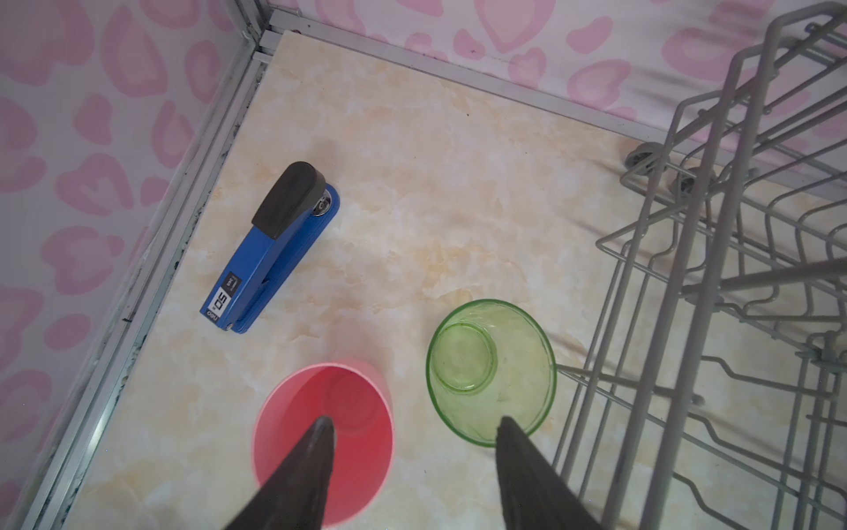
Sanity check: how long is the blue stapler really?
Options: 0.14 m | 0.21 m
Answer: 0.14 m
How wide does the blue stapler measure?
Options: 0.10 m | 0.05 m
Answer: 0.05 m
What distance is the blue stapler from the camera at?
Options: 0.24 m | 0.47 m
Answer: 0.24 m
